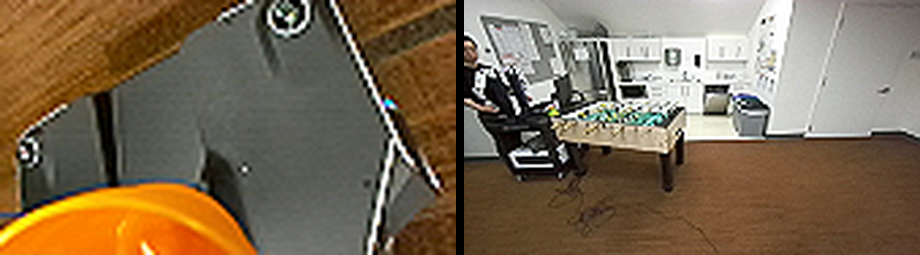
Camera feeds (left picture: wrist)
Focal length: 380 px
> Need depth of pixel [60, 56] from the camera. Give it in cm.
About 104.9 centimetres.
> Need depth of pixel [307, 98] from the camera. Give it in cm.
About 47.2 centimetres.
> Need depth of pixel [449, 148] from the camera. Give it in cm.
About 66.4 centimetres.
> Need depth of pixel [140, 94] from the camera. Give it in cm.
About 62.3 centimetres.
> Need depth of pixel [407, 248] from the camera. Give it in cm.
About 68.4 centimetres.
